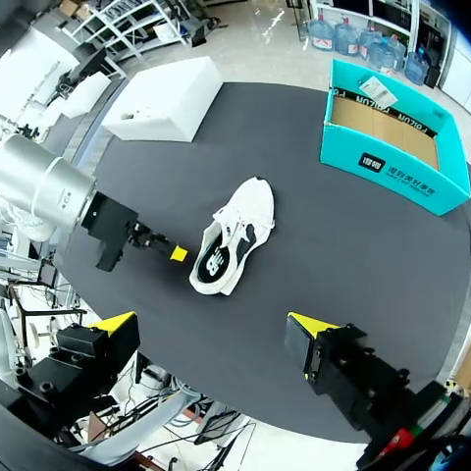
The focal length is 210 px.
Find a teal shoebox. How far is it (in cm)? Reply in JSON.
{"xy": [369, 128], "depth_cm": 39.3}
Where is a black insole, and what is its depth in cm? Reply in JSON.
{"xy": [214, 262], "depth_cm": 44.3}
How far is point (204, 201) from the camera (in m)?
0.55
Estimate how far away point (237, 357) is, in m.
0.44
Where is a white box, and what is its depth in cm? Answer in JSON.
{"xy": [164, 113], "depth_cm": 48.4}
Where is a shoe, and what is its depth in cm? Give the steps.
Pixel: (242, 225)
Endpoints: (197, 291), (269, 185)
Size in pixels = √((269 - 197)² + (291 - 185)²) = 128 px
Actual size ≈ 28.2 cm
Distance = focal length · actual size / size in pixels = 210 · 28.2 / 128 = 46.3 cm
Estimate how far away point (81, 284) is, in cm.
70.0
